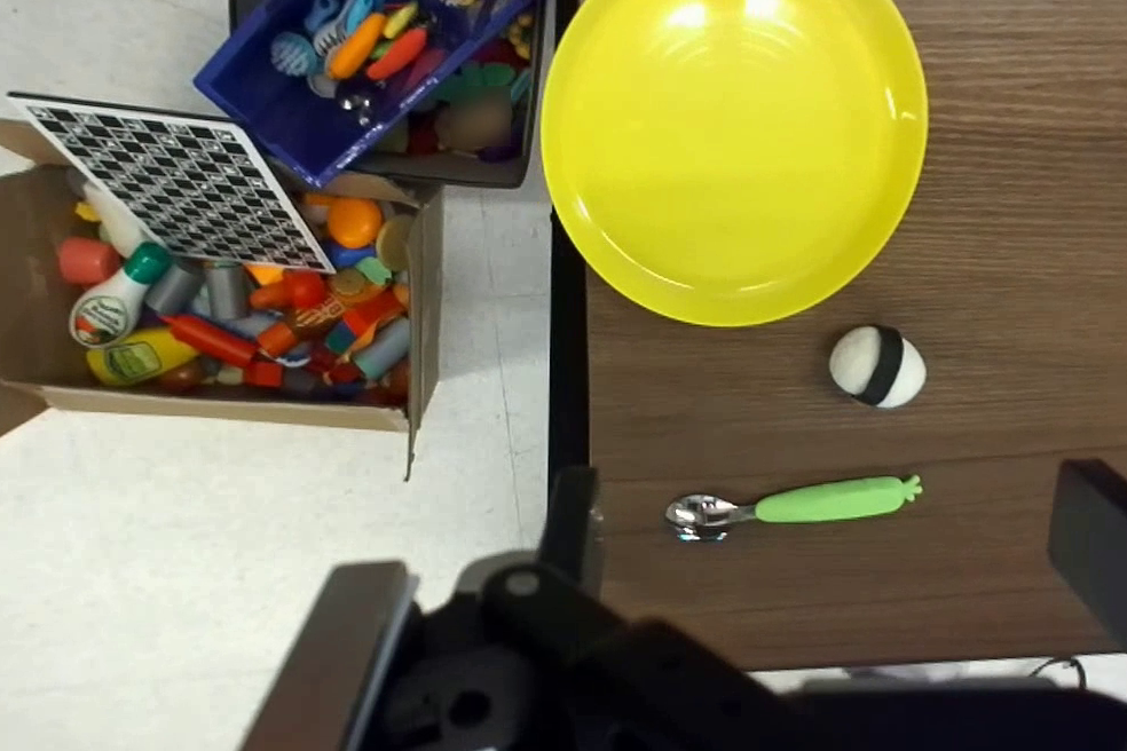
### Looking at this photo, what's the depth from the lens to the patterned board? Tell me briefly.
I'd estimate 81.1 cm.

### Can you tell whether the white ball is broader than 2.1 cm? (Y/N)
Y

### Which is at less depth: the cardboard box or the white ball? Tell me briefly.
Going with the white ball.

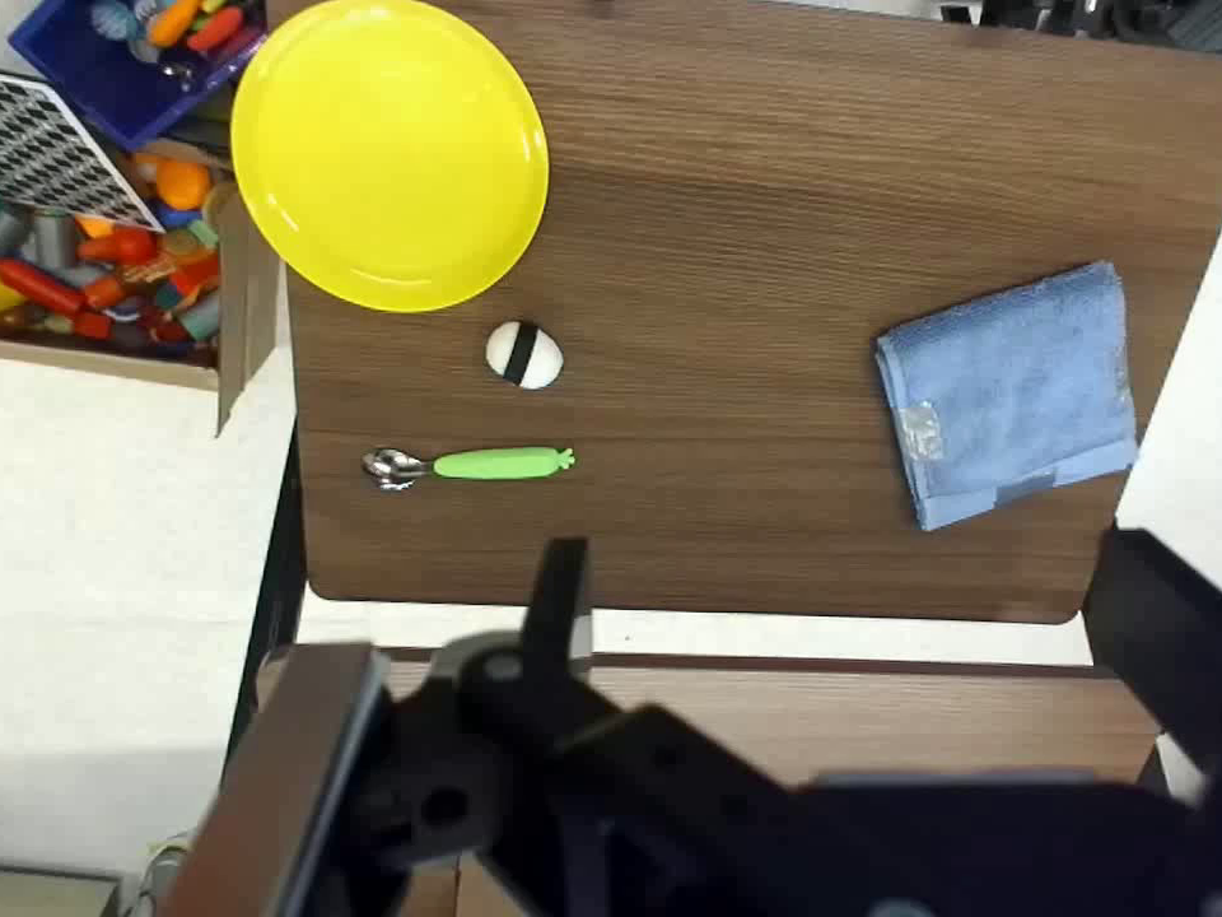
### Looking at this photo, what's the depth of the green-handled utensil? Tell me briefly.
I'd estimate 66.1 cm.

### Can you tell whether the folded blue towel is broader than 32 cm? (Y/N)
N

